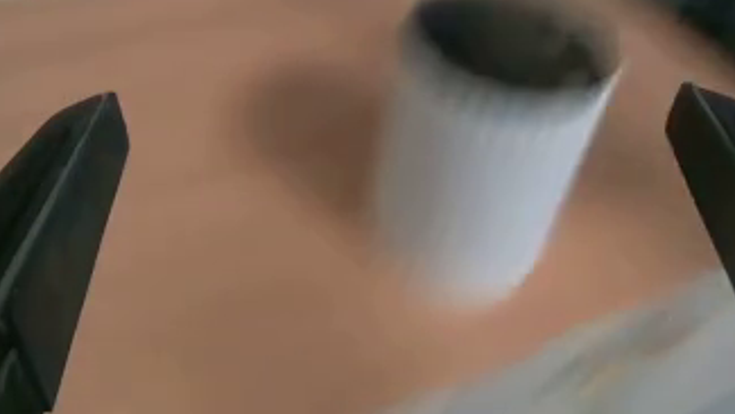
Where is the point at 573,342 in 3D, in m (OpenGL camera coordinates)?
(0.157, -0.103, -0.583)

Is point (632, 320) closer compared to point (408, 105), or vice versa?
point (408, 105)

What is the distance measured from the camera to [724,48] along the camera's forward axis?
89.4 cm

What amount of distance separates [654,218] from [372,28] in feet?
1.169

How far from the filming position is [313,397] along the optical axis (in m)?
0.515

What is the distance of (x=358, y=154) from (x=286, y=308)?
0.179 m

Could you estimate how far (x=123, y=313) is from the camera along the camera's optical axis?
53.2 cm

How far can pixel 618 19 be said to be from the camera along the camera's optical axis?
90.3 cm

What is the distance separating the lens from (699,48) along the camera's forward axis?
0.887 m

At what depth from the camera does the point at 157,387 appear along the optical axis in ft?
1.641

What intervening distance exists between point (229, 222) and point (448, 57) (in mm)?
235

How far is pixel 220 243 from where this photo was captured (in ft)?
1.925

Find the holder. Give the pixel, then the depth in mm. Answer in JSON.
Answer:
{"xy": [496, 173], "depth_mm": 450}

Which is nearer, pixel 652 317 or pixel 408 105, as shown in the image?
pixel 408 105

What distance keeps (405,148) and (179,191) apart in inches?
9.34

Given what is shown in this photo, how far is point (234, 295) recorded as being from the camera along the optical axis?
1.828ft

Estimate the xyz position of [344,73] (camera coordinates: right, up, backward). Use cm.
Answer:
(-2.5, 13.9, -75.3)

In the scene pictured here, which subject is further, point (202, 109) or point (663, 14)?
point (663, 14)
